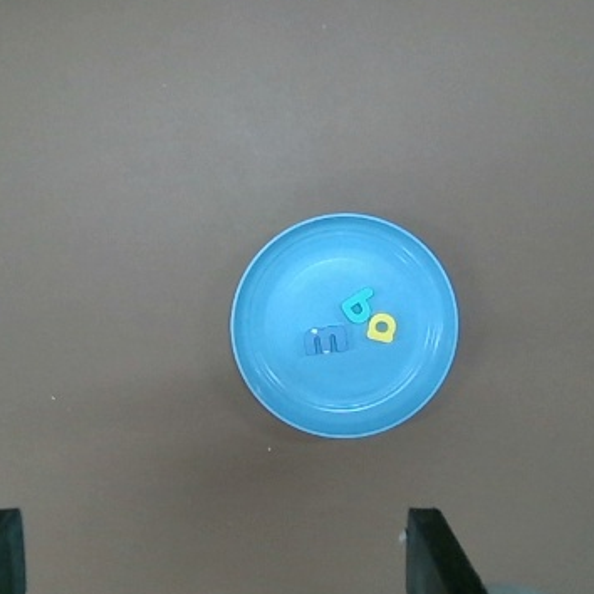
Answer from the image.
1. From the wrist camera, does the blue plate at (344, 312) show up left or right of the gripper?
right
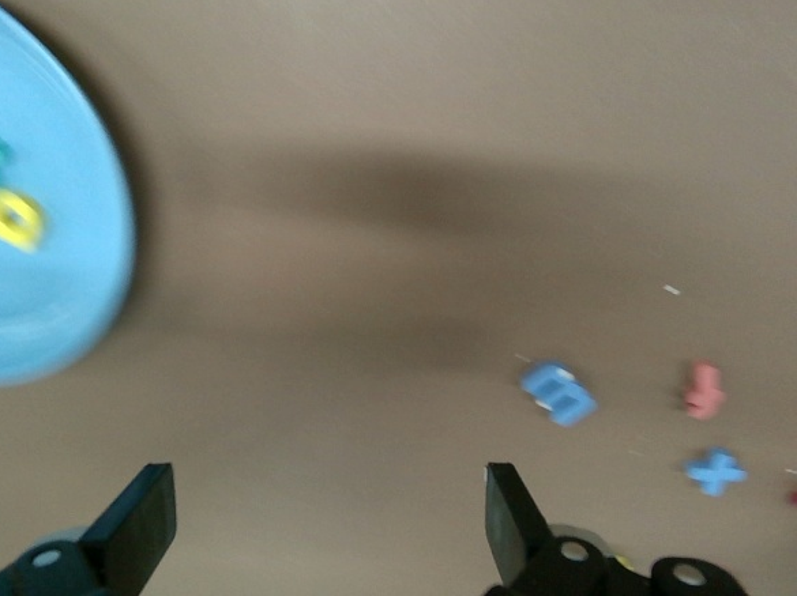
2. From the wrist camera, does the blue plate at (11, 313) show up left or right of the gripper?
left
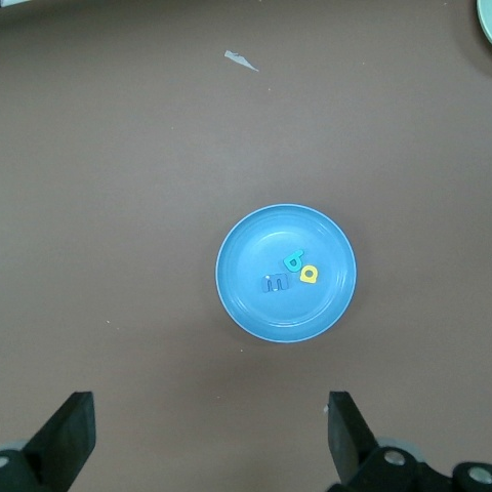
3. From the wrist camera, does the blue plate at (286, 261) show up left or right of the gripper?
right
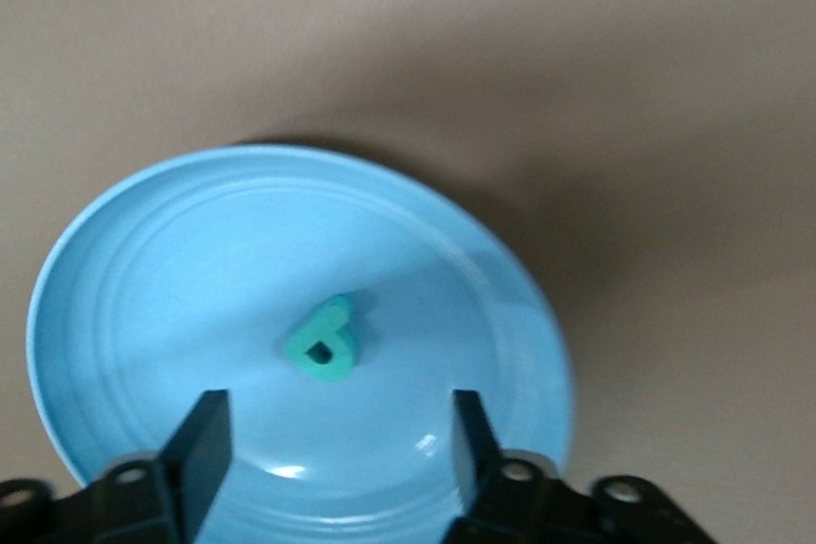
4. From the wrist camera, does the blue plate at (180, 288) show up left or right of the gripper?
left
